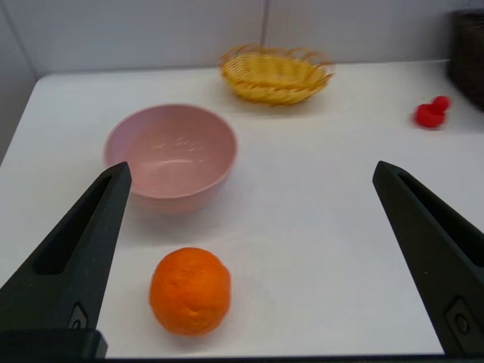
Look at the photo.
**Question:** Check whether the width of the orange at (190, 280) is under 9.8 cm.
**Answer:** yes

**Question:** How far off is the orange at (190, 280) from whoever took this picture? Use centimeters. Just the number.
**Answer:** 26.9

